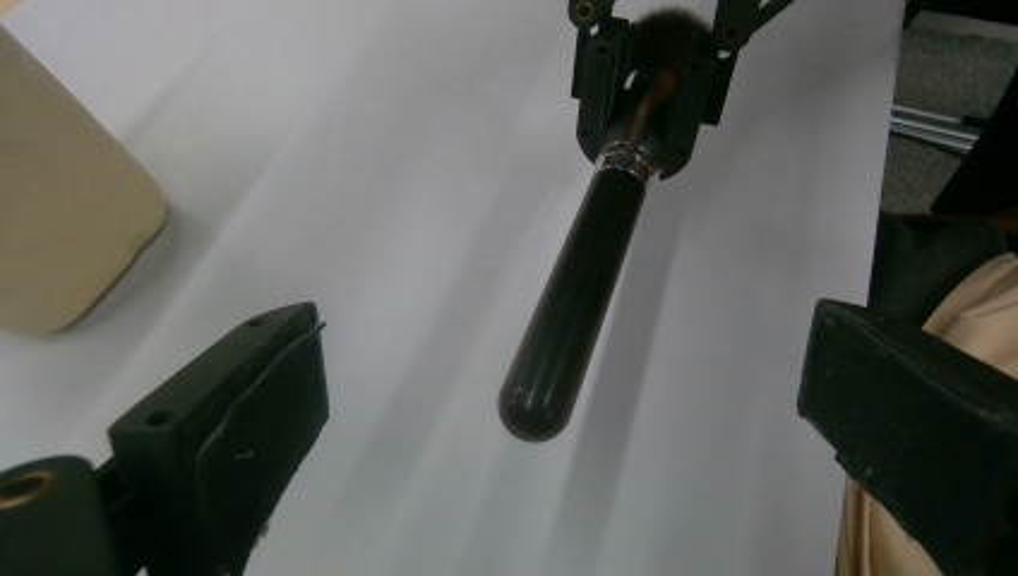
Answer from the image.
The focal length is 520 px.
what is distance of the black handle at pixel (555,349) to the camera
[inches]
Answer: 4.5 inches
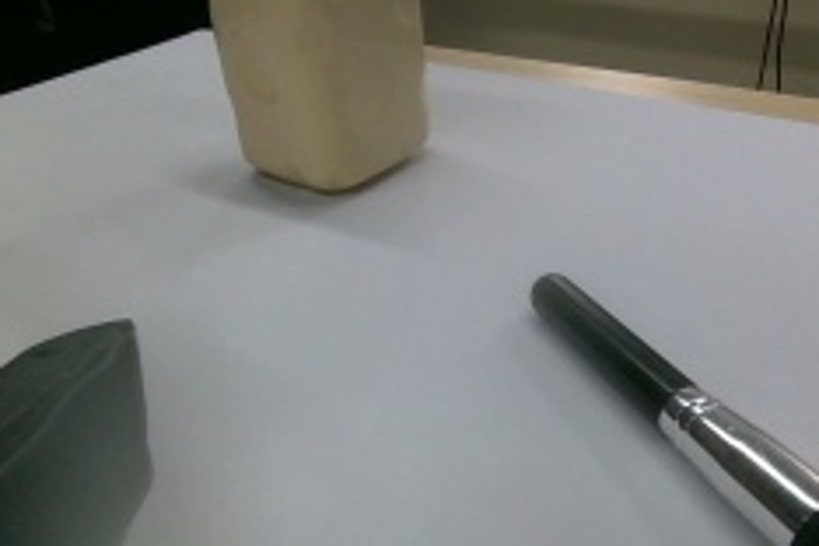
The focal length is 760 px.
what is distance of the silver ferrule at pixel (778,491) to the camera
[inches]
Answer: 7.2 inches
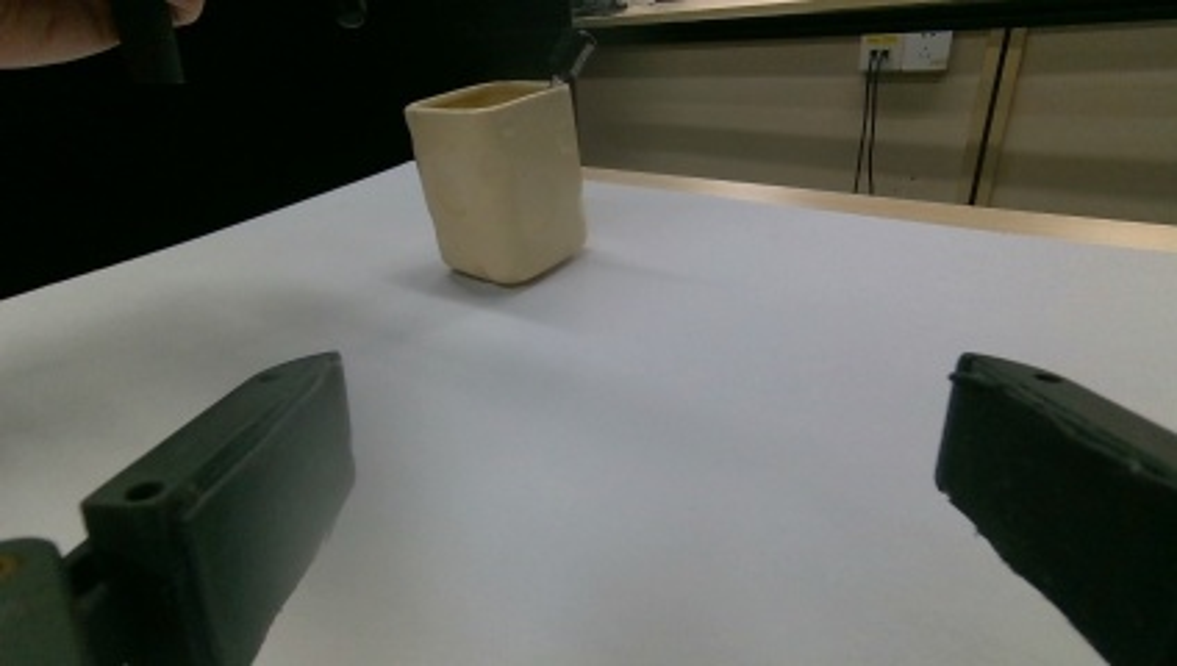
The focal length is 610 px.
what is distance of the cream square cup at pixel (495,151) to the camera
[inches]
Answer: 13.0 inches
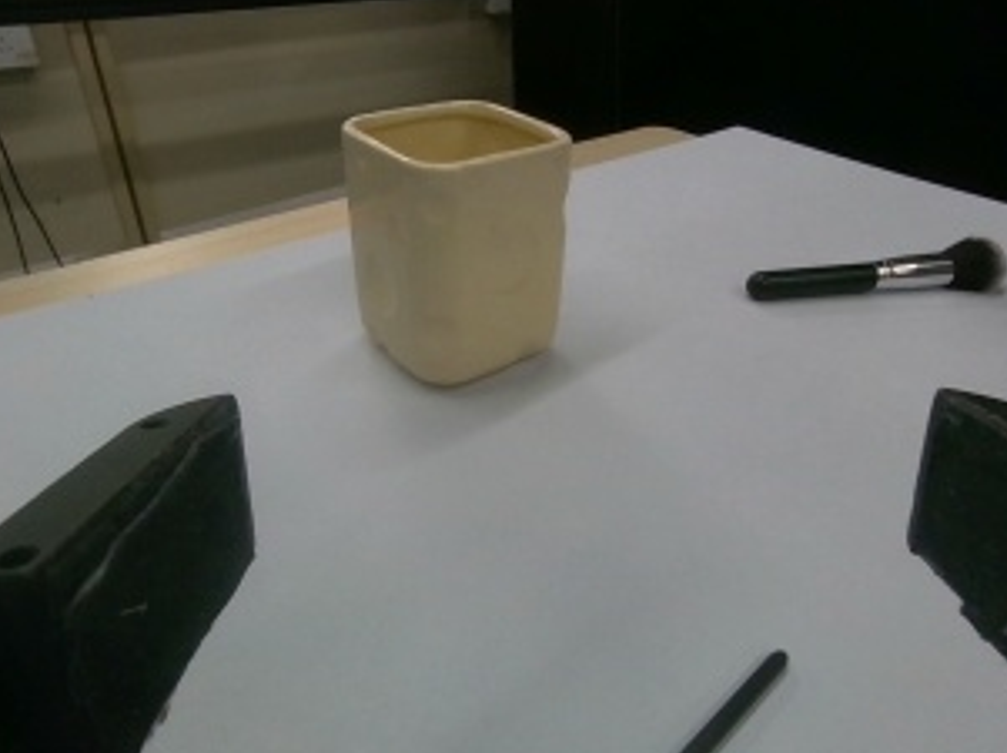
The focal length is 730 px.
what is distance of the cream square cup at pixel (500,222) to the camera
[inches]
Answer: 11.9 inches
